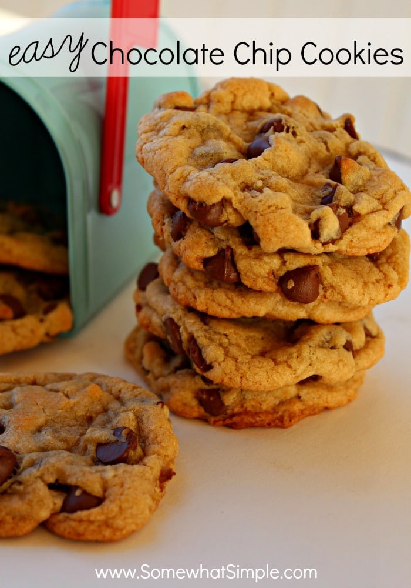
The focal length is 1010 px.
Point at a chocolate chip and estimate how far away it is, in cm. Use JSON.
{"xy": [301, 284], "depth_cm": 27.8}
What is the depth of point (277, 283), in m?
0.281
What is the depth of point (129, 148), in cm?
36.4
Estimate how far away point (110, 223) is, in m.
0.364
